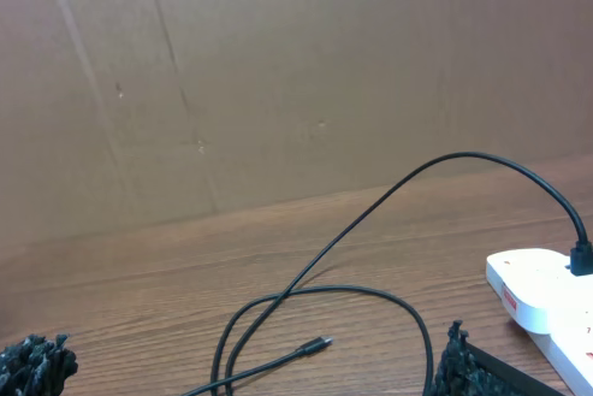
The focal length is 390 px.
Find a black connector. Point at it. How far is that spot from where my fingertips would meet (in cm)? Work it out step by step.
Where the fingertips would meet: pixel (251, 358), depth: about 9.5 cm
Black connector: pixel (583, 264), depth: about 26.0 cm
Forward = object depth - fingertip depth = 26.0 - 9.5 = 16.5 cm
Right of the fingertips: about 22.3 cm
Down from the fingertips: about -0.2 cm
Straight-line distance = sqrt(forward^2 + right^2 + down^2) = sqrt(16.5^2 + 22.3^2 + (-0.2)^2) = 27.7 cm
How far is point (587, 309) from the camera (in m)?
0.258
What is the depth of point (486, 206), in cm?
48.5
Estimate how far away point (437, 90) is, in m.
0.545
